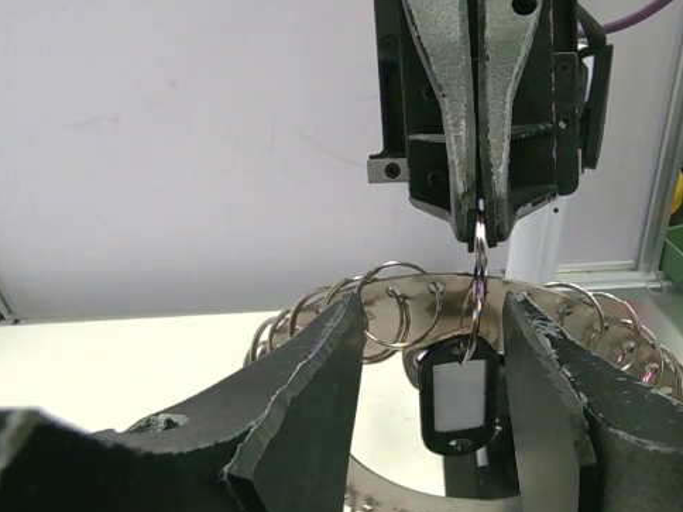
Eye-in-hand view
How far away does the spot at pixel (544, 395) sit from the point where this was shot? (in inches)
3.5 in
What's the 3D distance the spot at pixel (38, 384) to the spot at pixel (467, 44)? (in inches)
33.2 in
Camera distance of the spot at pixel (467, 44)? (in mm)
177 mm
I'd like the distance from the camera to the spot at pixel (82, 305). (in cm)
102.6 cm
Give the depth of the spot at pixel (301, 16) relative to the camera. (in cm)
72.7 cm
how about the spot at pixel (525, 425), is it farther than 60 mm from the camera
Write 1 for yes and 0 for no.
1
